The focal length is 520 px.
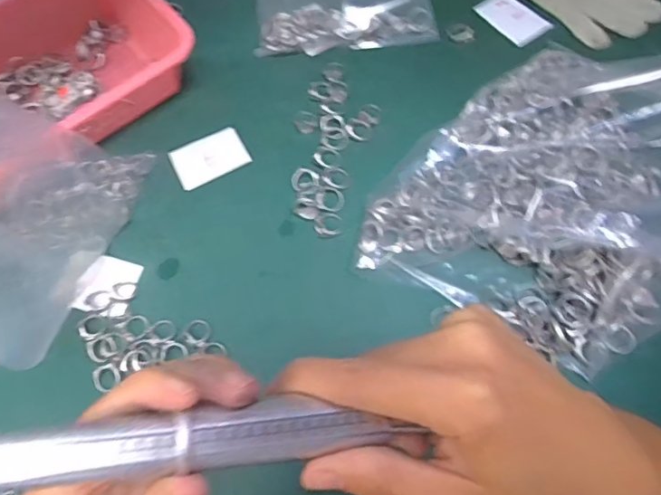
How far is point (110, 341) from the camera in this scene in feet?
1.516

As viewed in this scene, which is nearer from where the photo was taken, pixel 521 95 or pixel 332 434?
pixel 332 434

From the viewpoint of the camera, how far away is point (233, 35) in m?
0.601

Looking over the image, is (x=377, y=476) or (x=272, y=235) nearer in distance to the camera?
(x=377, y=476)

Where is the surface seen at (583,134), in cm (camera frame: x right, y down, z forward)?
(23.8, -11.1, 50.8)

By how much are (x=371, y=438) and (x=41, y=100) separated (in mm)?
564

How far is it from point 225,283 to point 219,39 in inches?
12.08

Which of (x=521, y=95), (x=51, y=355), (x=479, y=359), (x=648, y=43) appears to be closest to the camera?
(x=479, y=359)

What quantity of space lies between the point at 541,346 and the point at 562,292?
0.170ft

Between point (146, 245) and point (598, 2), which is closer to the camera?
point (146, 245)

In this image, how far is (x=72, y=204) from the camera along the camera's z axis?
50.0 centimetres

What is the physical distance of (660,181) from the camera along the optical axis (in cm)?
50.4

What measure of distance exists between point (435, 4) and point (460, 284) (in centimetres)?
37.5

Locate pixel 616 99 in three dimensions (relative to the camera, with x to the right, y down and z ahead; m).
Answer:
(0.278, -0.149, 0.524)

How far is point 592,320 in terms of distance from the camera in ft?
1.523

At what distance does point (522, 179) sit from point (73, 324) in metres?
0.434

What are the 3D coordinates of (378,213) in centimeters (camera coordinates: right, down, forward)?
(4.3, -3.5, 50.0)

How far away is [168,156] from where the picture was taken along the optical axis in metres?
0.547

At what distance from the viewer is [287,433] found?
18.9 cm

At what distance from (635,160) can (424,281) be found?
0.789ft

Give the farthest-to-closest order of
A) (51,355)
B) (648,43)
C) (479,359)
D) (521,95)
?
(648,43) > (521,95) > (51,355) > (479,359)

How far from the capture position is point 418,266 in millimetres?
495

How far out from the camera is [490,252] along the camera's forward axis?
1.640 feet
